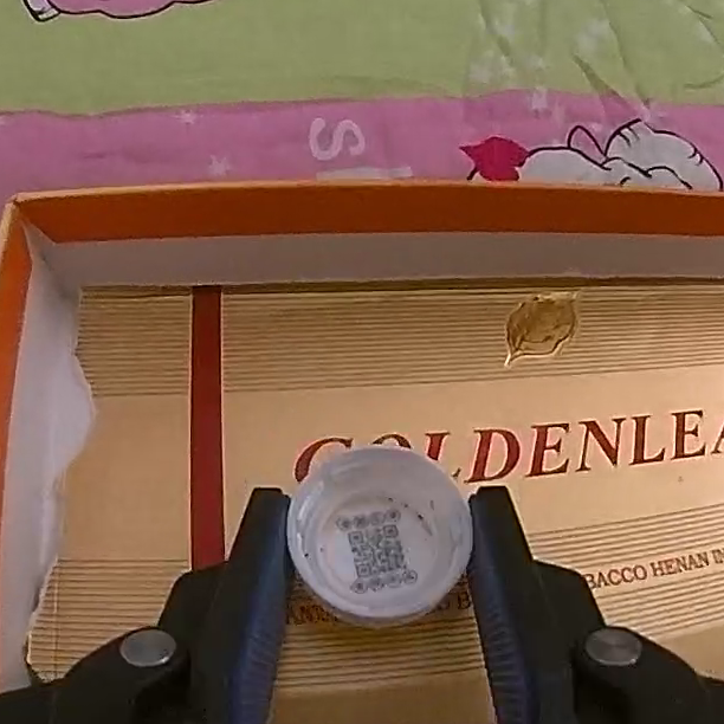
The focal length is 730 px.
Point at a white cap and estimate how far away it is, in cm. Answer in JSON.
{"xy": [379, 541], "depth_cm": 12.0}
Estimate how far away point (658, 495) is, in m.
0.143
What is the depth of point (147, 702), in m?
0.069
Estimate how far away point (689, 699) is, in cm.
6.6
